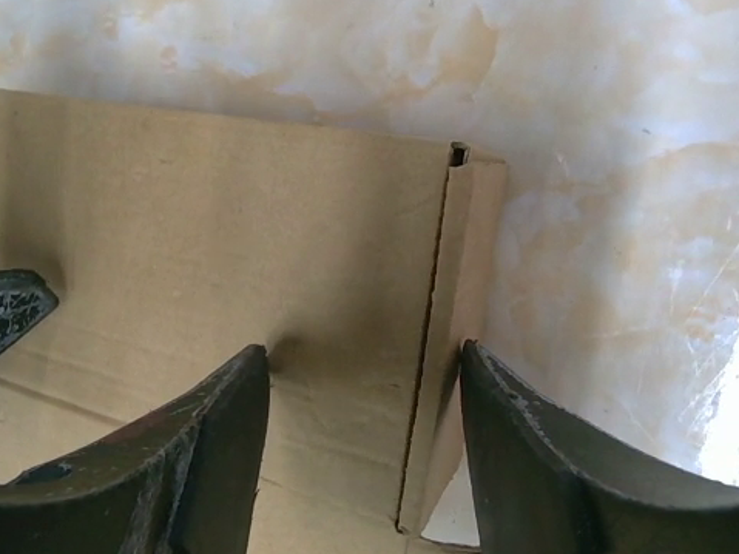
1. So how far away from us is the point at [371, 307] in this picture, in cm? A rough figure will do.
14 cm
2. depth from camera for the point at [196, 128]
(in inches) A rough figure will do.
6 in
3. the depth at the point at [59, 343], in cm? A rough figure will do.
18 cm
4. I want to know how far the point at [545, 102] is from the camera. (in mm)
168 mm
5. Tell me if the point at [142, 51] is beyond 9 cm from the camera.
yep
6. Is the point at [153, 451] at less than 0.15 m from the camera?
yep
